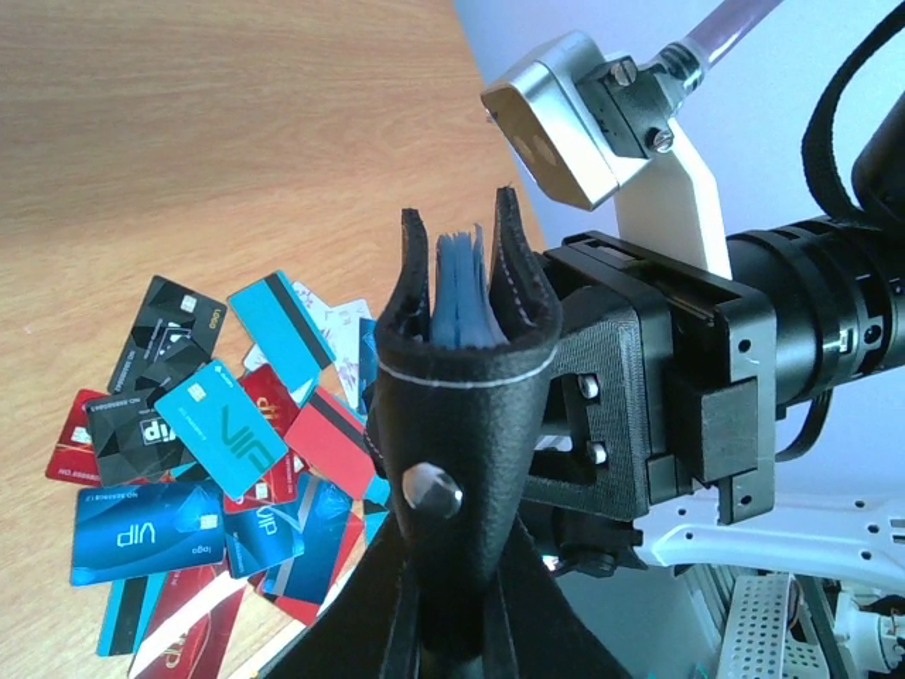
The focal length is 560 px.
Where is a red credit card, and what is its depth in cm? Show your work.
Position in the image: (74, 463)
Edge pixels: (72, 482), (78, 393)
Size in the image = √((78 − 72)² + (482 − 393)²) = 89 px
Actual size ≈ 5.2 cm
Distance = focal length × actual size / size in the image = 560 × 5.2 / 89 = 32.7 cm
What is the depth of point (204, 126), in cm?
41.9
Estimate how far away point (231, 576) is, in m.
0.367
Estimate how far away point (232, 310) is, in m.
0.406
